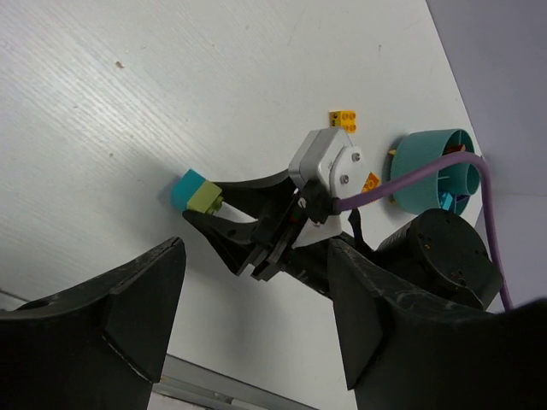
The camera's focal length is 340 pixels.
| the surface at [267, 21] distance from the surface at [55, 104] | 250 mm |
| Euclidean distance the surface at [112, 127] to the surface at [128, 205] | 72 mm |
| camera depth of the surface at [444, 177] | 523 mm |
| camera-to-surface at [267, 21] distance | 391 mm |
